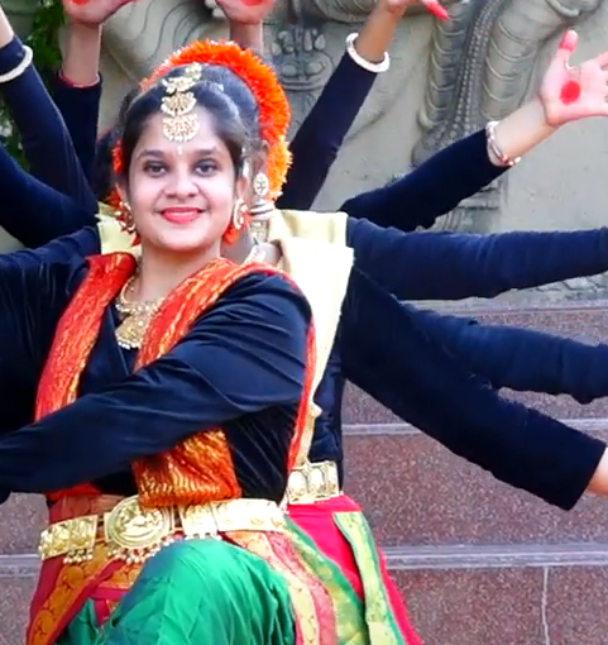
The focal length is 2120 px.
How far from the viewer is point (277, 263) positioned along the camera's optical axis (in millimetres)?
3155

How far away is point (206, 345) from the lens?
2.86 m

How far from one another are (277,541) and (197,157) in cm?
55

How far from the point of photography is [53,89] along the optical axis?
4234 mm

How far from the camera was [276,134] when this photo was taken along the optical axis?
3.16m

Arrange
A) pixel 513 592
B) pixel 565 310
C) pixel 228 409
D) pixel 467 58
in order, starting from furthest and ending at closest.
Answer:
pixel 467 58 → pixel 565 310 → pixel 513 592 → pixel 228 409

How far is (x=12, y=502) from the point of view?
16.6ft

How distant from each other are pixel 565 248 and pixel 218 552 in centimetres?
82

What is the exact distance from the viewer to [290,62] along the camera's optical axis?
7.62 meters

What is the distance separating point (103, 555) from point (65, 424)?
0.81 ft

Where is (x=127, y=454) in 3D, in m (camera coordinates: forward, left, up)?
(2.79, 0.23, -0.17)

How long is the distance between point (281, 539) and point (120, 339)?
363mm

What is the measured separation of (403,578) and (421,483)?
469 millimetres

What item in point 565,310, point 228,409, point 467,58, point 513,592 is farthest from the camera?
point 467,58

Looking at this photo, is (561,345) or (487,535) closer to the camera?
(561,345)

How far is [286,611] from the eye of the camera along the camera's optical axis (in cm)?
286

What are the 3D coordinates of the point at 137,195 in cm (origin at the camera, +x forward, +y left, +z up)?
(298, 23, 18)

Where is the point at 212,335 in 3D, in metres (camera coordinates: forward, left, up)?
(2.88, 0.12, -0.02)

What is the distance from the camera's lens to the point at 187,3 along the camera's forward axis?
24.8 ft

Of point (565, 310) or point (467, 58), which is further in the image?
point (467, 58)

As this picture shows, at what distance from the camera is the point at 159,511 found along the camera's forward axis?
2.92m

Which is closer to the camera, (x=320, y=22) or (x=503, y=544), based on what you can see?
(x=503, y=544)

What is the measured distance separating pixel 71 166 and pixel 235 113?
689 mm
